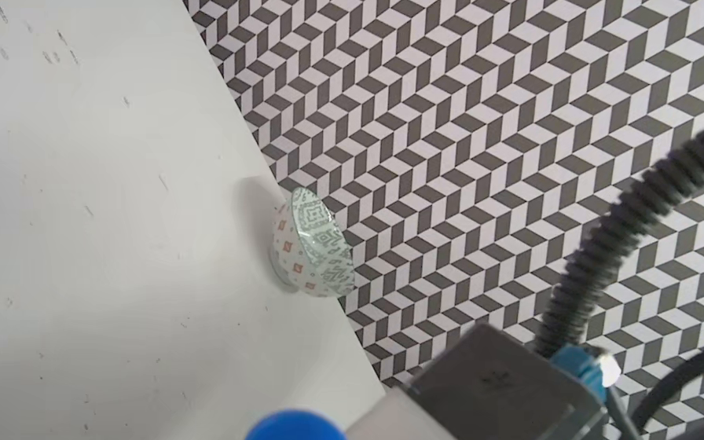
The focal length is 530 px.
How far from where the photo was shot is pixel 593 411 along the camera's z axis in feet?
0.36

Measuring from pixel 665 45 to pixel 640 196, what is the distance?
0.55 metres

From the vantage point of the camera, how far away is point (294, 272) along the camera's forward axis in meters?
0.53

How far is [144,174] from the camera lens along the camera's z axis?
420mm

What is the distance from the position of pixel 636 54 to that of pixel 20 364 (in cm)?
62.8

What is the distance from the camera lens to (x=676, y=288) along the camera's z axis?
647 millimetres

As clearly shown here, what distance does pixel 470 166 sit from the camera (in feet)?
2.18

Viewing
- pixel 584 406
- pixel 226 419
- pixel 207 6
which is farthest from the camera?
pixel 207 6

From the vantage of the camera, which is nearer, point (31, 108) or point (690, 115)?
point (31, 108)

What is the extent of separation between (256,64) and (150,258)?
0.38 metres

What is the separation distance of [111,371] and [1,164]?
0.14 metres

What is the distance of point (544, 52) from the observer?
0.62 meters

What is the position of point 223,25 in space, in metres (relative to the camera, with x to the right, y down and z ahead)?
(-0.174, -0.246, 0.689)

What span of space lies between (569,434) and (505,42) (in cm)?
58.2

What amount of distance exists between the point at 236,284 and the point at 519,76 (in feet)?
1.28

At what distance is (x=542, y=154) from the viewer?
2.121ft

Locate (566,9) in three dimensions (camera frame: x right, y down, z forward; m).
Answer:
(0.223, -0.213, 0.608)

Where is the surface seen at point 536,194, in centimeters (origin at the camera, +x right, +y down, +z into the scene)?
(20.6, -2.9, 65.8)

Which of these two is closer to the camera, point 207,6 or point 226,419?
point 226,419

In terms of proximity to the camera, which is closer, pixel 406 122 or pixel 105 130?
pixel 105 130

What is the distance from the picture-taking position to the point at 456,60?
643 millimetres

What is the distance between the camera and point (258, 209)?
0.59m

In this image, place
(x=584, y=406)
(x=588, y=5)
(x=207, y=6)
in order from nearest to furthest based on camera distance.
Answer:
(x=584, y=406)
(x=588, y=5)
(x=207, y=6)
